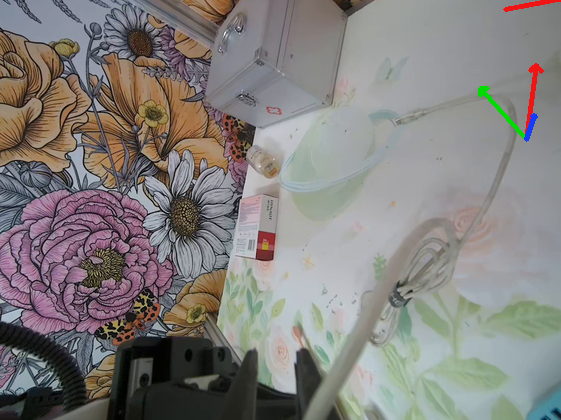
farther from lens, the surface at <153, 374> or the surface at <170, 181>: the surface at <170, 181>
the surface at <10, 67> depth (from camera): 46.2 cm
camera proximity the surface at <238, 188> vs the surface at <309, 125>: the surface at <309, 125>
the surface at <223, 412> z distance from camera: 6.3 cm
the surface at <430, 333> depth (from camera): 27.8 cm
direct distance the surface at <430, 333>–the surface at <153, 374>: 28.5 cm
